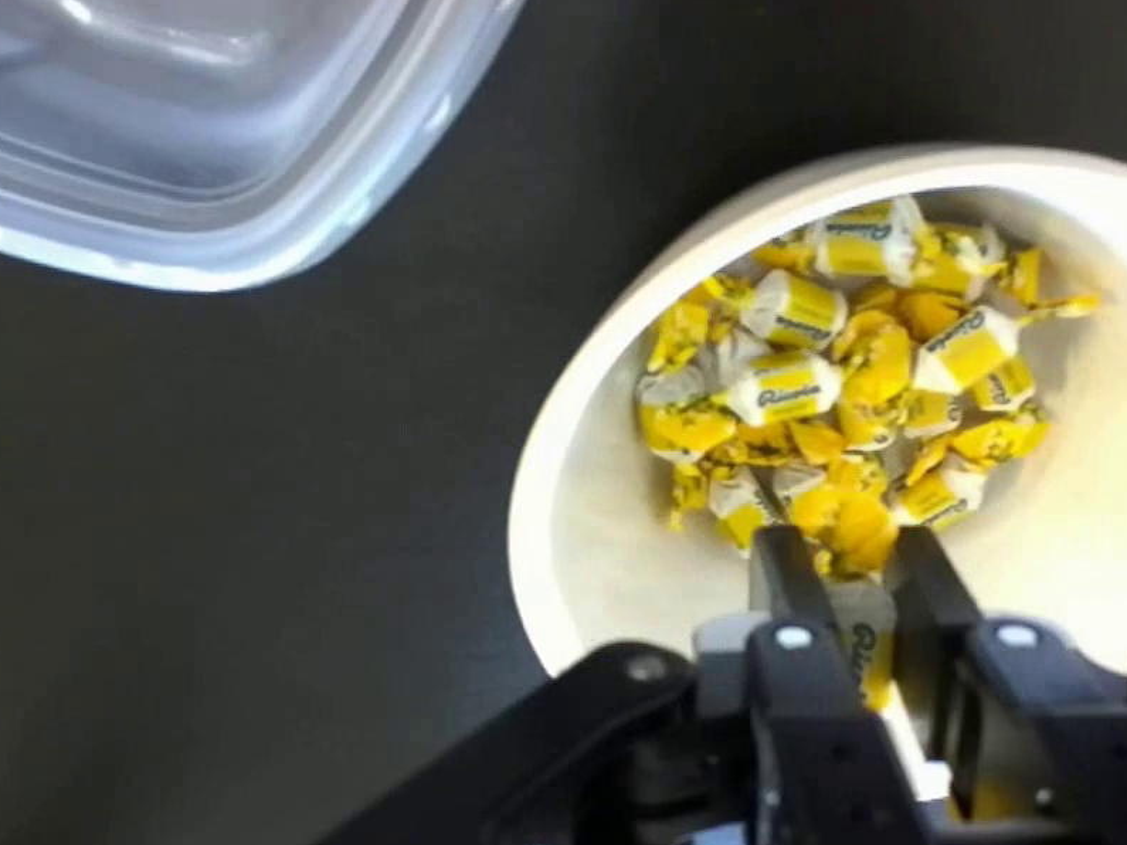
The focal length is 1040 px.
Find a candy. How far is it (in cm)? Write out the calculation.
Pixel: (788, 384)
Edge pixels: (718, 399), (839, 376)
Span in pixels = √((839 − 718)² + (399 − 376)²) = 123 px
Real span ≈ 2.9 cm
Depth = focal length × real span / span in pixels = 1040 × 2.9 / 123 = 24.5 cm
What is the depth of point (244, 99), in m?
0.221
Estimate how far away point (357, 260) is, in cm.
25.0
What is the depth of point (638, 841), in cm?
12.3
